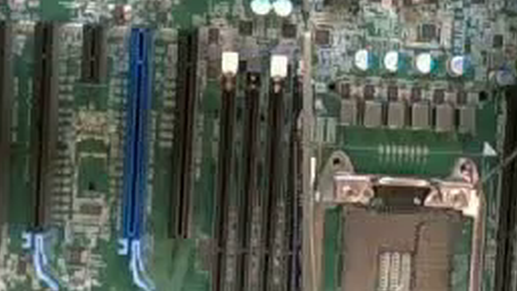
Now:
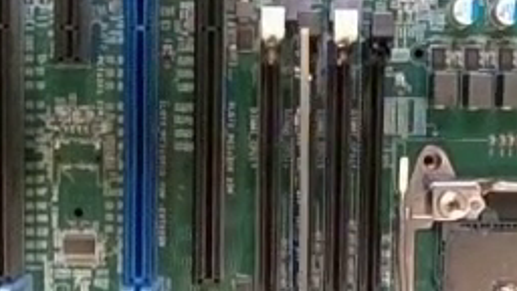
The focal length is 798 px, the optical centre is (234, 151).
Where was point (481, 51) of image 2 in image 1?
[375, 87]
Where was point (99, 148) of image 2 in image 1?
[108, 142]
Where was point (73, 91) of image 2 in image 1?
[92, 102]
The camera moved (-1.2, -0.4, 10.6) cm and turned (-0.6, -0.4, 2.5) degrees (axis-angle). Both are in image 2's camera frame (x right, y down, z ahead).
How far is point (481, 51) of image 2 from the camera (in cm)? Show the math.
Same point in image 1: (375, 87)
Lens distortion: small
Without the rotation = (375, 87) rotated by (0.6, 0.4, -2.5) degrees = (378, 72)
Shift in x = 378 - 481 = -103 px
Pixels from centre = 378 - 234 = 144 px
Depth = (focal length * move right - pixels from centre * move ahead) / shift = (798 * (-1.2) - 144 * 10.6) / (-103) = (-957.6 - 1526.4) / (-103) = -2484 / (-103) = 24.1 cm
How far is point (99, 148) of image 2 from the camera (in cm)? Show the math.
Same point in image 1: (108, 142)
Lens distortion: small
Without the rotation = (108, 142) rotated by (0.6, 0.4, -2.5) degrees = (113, 139)
Shift in x = 113 - 99 = 14 px
Pixels from centre = 113 - 234 = -121 px
Depth = (focal length * move right - pixels from centre * move ahead) / shift = (798 * (-1.2) - (-121) * 10.6) / 14 = (-957.6 - (-1282.6)) / 14 = 325 / 14 = 23.2 cm
